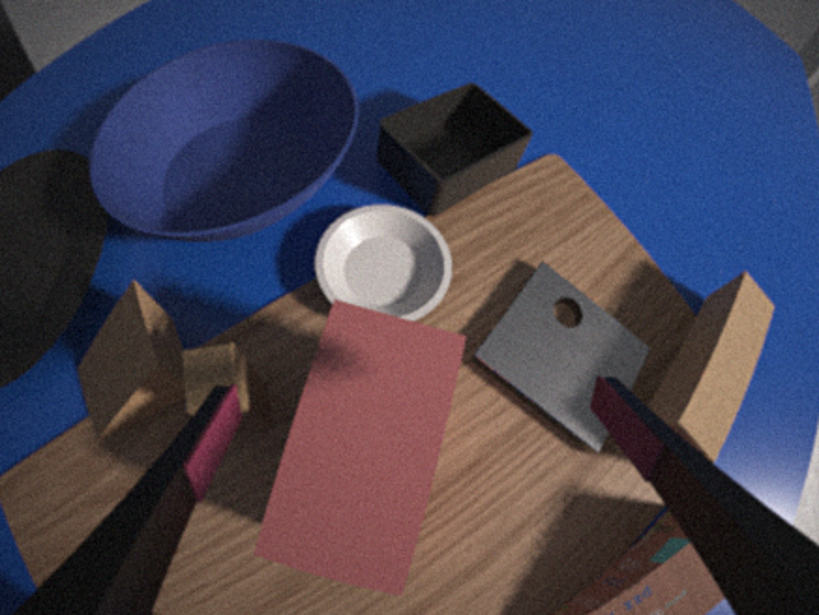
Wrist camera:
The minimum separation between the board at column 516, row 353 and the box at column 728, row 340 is 1.7 centimetres.
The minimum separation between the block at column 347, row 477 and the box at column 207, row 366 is 2.0 centimetres.
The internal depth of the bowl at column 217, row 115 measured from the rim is 5.0 centimetres.
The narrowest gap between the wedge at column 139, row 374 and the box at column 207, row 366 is 1.8 centimetres.
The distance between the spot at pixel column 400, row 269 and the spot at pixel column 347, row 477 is 13.5 centimetres.
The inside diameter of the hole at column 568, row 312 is 2.0 centimetres.
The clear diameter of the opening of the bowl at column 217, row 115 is 16.0 centimetres.
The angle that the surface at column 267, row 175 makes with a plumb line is 90°.
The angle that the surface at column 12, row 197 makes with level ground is 20°.
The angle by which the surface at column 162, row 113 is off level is 58°.
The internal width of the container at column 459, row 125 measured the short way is 5.8 centimetres.
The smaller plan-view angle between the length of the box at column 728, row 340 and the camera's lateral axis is 45°.
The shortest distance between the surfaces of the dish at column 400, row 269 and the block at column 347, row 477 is 1.4 centimetres.
